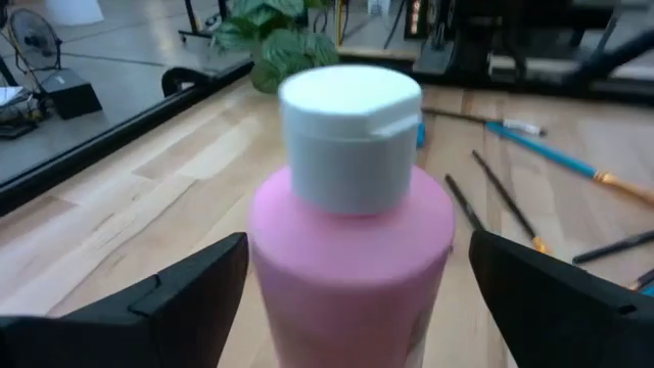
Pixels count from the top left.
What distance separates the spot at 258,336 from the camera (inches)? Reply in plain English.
Around 7.6 in.
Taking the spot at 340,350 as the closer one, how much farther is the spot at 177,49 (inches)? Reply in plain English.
Around 146.2 in deeper.
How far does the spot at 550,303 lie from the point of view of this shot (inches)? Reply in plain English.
Around 2.9 in.
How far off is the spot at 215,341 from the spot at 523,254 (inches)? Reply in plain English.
It's about 3.2 in.
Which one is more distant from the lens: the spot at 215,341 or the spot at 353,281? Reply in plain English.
I think the spot at 215,341.
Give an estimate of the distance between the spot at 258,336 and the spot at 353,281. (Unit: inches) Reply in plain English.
Around 6.1 in, point to point.
